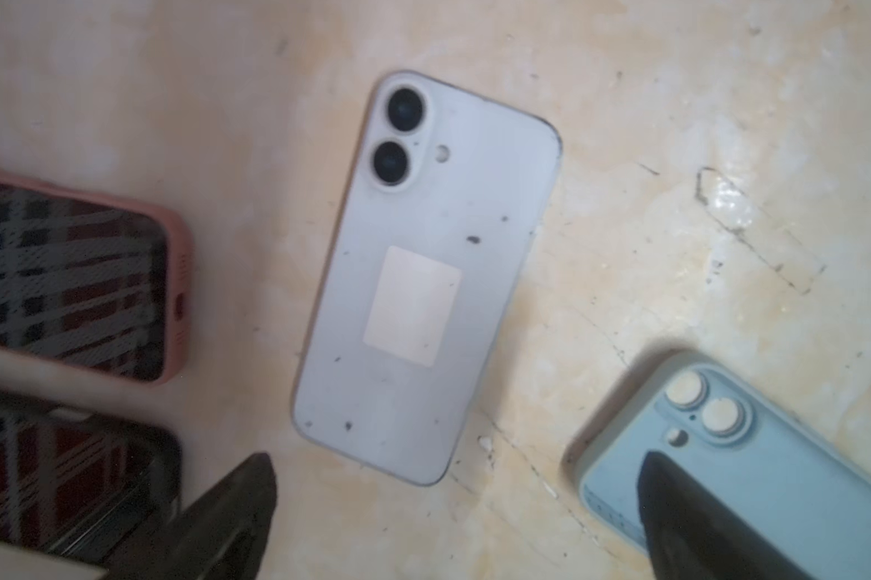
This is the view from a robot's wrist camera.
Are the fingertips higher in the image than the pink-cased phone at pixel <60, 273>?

Nope

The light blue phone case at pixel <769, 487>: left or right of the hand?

Right

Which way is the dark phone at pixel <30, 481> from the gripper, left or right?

Left

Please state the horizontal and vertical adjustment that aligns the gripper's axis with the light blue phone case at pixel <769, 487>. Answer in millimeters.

123 millimeters to the right, then 51 millimeters down

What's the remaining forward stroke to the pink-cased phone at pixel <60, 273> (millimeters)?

82 millimeters

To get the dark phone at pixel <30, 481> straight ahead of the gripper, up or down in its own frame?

Down

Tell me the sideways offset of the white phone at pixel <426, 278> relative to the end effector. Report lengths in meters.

0.010 meters to the left

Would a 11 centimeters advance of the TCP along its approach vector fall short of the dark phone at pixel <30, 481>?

Nope

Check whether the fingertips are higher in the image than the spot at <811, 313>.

Nope

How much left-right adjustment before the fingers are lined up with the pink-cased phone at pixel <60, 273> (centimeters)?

16.8 centimeters to the left

